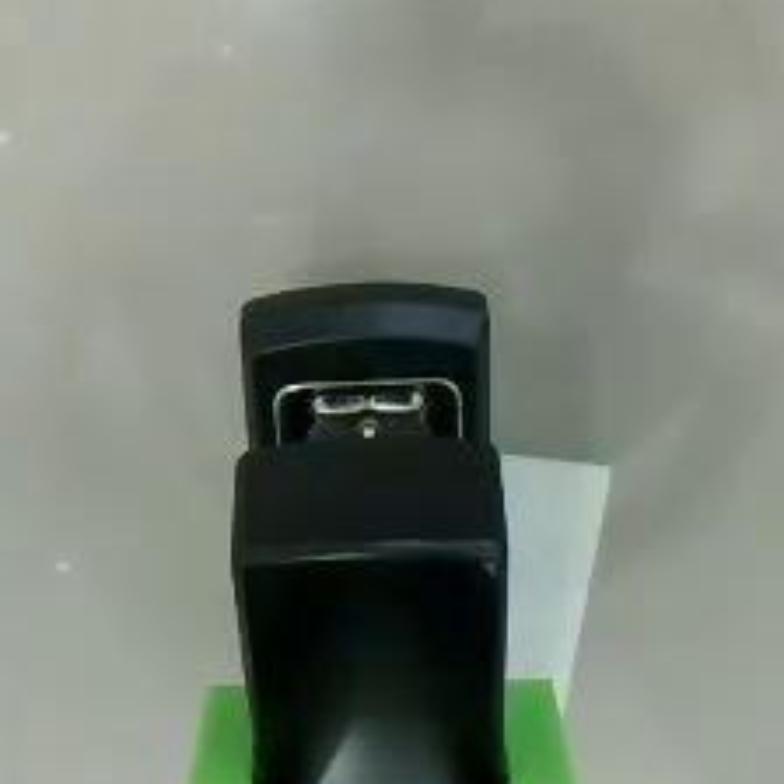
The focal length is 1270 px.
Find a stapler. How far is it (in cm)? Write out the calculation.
Position in the image: (365, 701)
Edges: (246, 688), (505, 680)
Span in pixels = √((505 - 246)² + (688 - 680)²) = 259 px
Real span ≈ 2.5 cm
Depth = focal length · real span / span in pixels = 1270 · 2.5 / 259 = 12.3 cm
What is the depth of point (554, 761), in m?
0.128
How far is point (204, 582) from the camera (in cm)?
20.9
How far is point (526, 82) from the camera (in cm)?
17.9
